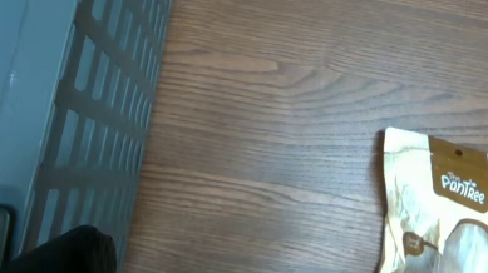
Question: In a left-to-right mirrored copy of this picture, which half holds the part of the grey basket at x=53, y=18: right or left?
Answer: right

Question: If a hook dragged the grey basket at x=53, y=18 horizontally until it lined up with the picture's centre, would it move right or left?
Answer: right

